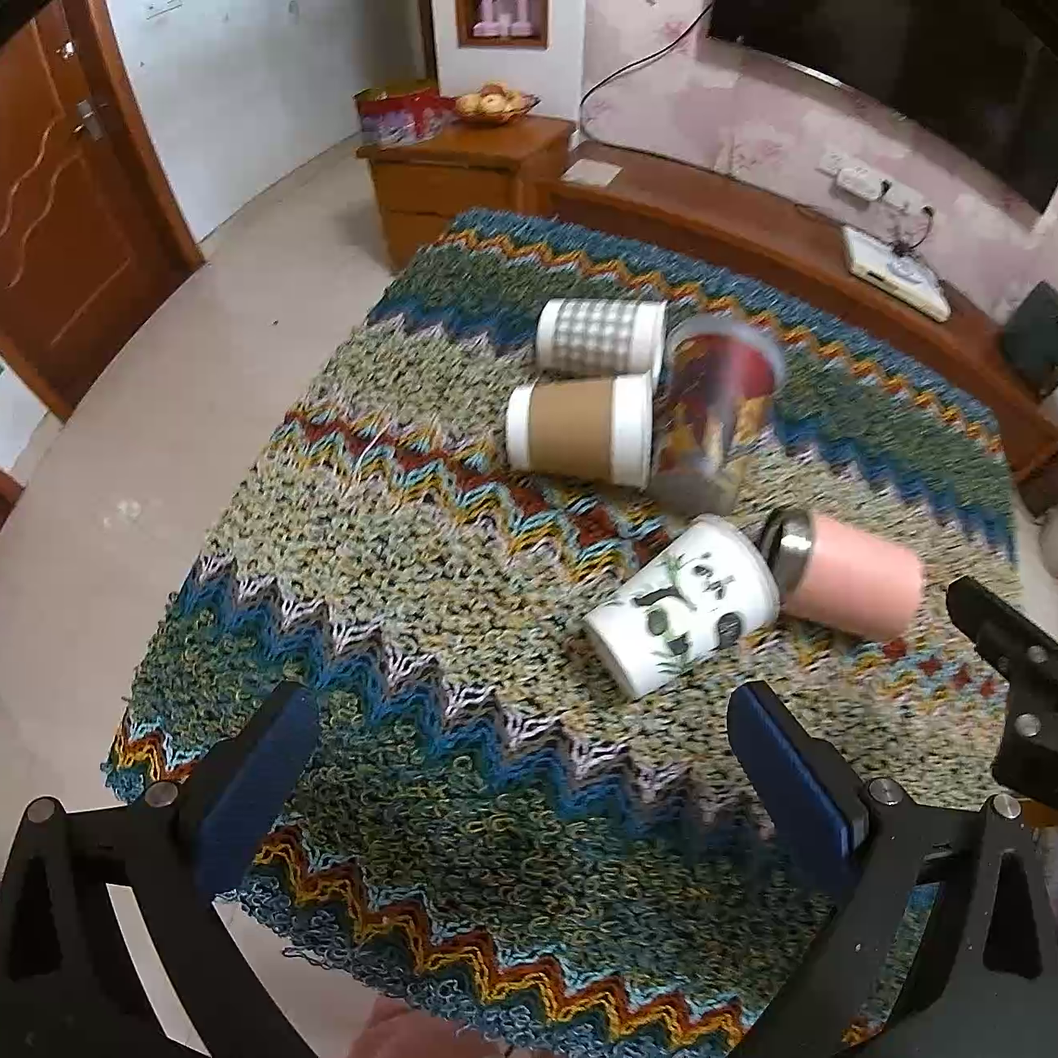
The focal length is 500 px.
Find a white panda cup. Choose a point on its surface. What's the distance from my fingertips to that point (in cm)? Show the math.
Where the fingertips would meet: at (517, 674), depth: about 13.1 cm
White panda cup: at (708, 589), depth: about 22.7 cm
Ahead = object depth - fingertip depth = 22.7 - 13.1 = 9.6 cm
Right of the fingertips: about 9.1 cm
Down from the fingertips: about -1.3 cm
Distance = sqrt(ahead^2 + right^2 + down^2) = sqrt(9.6^2 + 9.1^2 + (-1.3)^2) = 13.3 cm
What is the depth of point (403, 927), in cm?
21.6
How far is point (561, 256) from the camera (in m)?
0.434
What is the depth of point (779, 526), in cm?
25.5
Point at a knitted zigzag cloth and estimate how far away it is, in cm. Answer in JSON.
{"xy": [549, 861], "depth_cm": 23.3}
